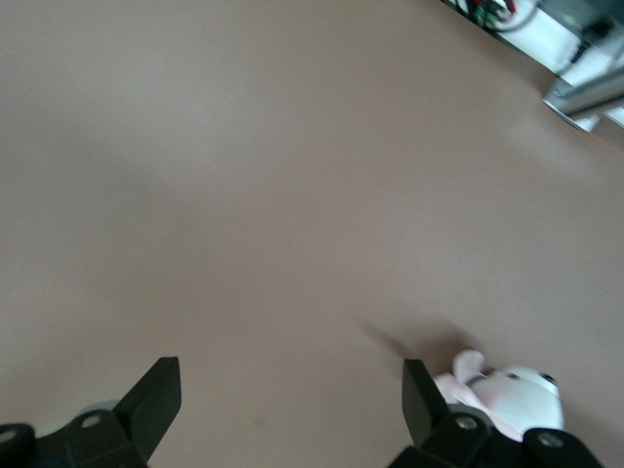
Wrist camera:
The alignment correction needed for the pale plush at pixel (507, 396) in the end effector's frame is 234 mm right and 145 mm down.
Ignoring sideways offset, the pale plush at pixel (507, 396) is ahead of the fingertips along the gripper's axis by 261 mm.
